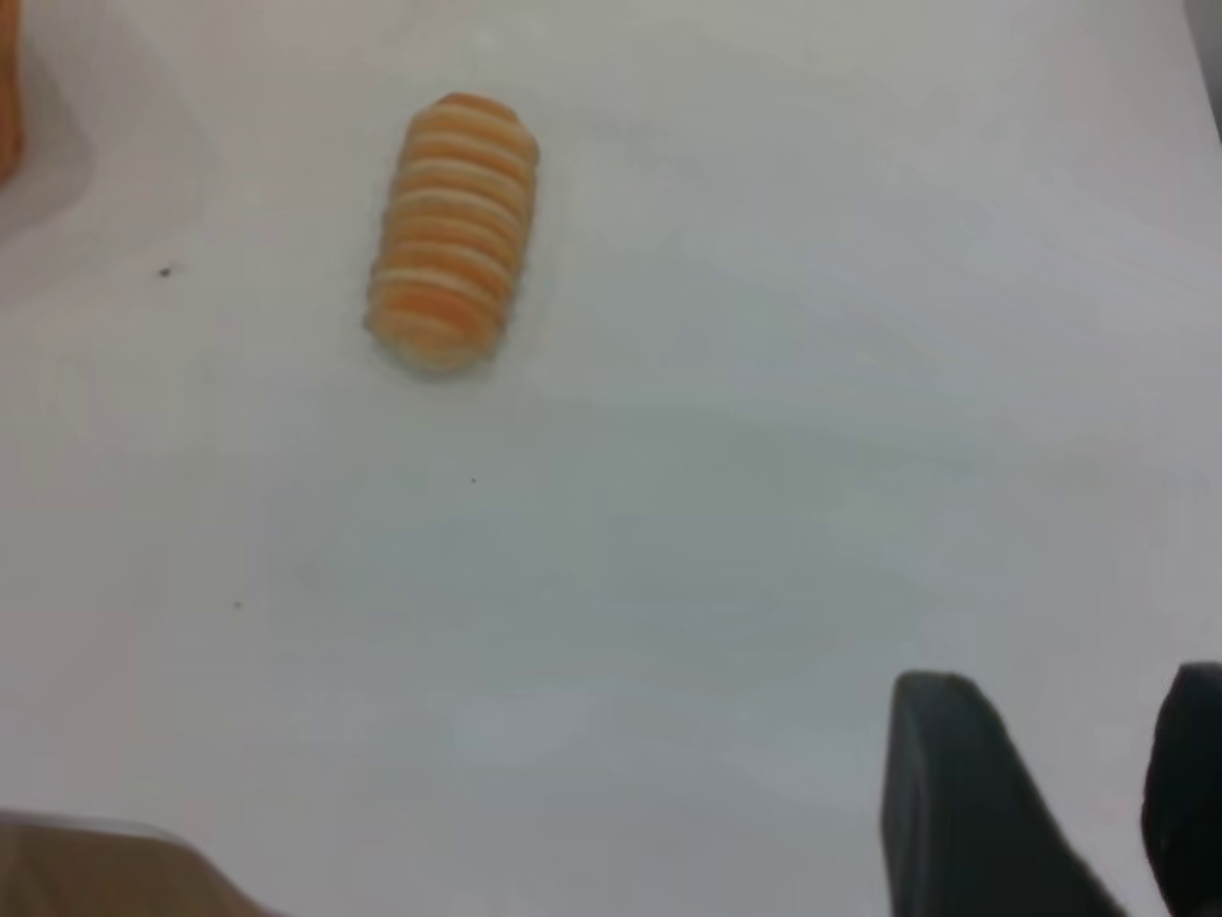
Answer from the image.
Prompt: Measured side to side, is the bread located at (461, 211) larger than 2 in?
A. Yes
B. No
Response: A

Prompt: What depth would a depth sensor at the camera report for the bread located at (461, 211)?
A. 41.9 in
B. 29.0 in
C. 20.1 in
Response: C

